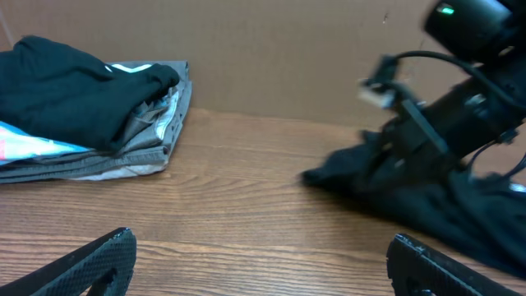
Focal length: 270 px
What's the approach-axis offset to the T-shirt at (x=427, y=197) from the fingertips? 23.0 centimetres
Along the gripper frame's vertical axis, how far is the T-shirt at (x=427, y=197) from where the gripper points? 15.0 centimetres down
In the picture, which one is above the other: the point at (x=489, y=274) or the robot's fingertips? the robot's fingertips
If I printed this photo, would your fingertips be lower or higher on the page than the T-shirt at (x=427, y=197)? lower
